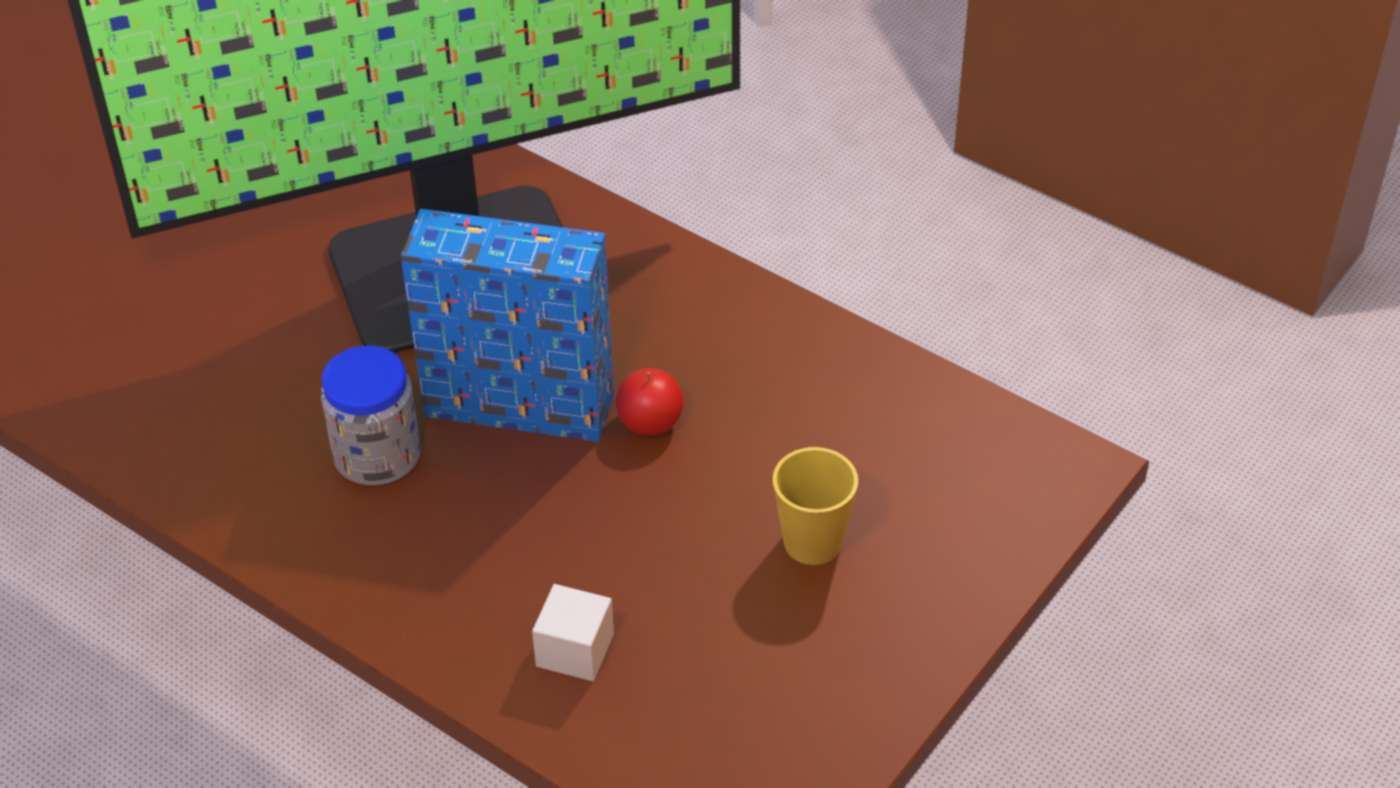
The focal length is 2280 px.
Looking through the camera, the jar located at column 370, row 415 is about 193 cm away.
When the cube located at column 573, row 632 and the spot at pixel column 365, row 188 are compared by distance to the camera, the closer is the cube located at column 573, row 632.
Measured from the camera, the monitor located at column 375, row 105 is 199 cm away.
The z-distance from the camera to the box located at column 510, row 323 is 193 cm.
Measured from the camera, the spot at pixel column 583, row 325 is 192 cm away.
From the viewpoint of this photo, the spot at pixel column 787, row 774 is 179 cm away.
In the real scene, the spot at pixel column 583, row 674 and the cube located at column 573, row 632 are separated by 4 cm, point to point.
